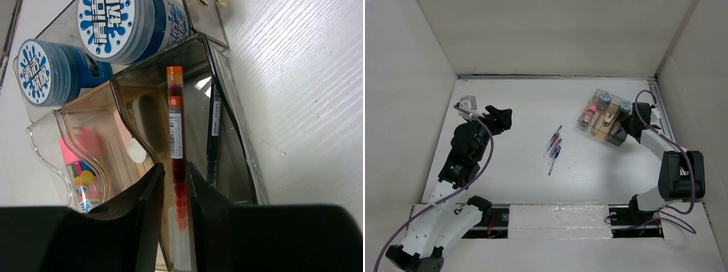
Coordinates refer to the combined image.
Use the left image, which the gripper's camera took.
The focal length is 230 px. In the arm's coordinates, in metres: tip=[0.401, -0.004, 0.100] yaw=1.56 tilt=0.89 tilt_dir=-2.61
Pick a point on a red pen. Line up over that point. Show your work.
Red pen: pixel (175, 113)
Where the gripper would land: (212, 150)
Gap right in the picture ≈ 0.007 m (as if seen from straight overhead; perspective puts the point's pixel left of the landing spot)
Gap up in the picture ≈ 0.035 m
Picture right, in the arm's axes = (cos(yaw), sin(yaw)) = (cos(1.56), sin(1.56)) = (0.011, 1.000)
Picture up, in the arm's axes = (-sin(yaw), cos(yaw)) = (-1.000, 0.011)
Move = gap right × picture right + gap up × picture up = 0.007 × (0.011, 1.000) + 0.035 × (-1.000, 0.011) = (-0.035, 0.007) m
New position = tip + move = (0.401, -0.004) + (-0.035, 0.007) = (0.366, 0.003) m
Distance to move = √((-0.035)² + 0.007²) = 0.036 m
Lined up already (within 0.02 m)? 0.036 ≥ 0.02, so no
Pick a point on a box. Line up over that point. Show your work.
Box: pixel (232, 113)
Where the gripper would land: (212, 150)
Gap right in the picture ≈ 0.032 m
Gap up in the picture ≈ 0.034 m
Picture right, in the arm's axes = (cos(yaw), sin(yaw)) = (cos(1.56), sin(1.56)) = (0.011, 1.000)
Picture up, in the arm's axes = (-sin(yaw), cos(yaw)) = (-1.000, 0.011)
Move = gap right × picture right + gap up × picture up = 0.032 × (0.011, 1.000) + 0.034 × (-1.000, 0.011) = (-0.034, 0.032) m
New position = tip + move = (0.401, -0.004) + (-0.034, 0.032) = (0.367, 0.028) m
Distance to move = √((-0.034)² + 0.032²) = 0.047 m
Lined up already (within 0.02 m)? 0.047 ≥ 0.02, so no
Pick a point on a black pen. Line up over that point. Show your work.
Black pen: pixel (215, 130)
Where the gripper would land: (212, 150)
Gap right in the picture ≈ 0.003 m
Gap up in the picture ≈ 0.018 m
Picture right, in the arm's axes = (cos(yaw), sin(yaw)) = (cos(1.56), sin(1.56)) = (0.011, 1.000)
Picture up, in the arm's axes = (-sin(yaw), cos(yaw)) = (-1.000, 0.011)
Move = gap right × picture right + gap up × picture up = 0.003 × (0.011, 1.000) + 0.018 × (-1.000, 0.011) = (-0.018, 0.003) m
New position = tip + move = (0.401, -0.004) + (-0.018, 0.003) = (0.383, -0.001) m
Distance to move = √((-0.018)² + 0.003²) = 0.018 m
Lined up already (within 0.02 m)? 0.018 < 0.02, so yes
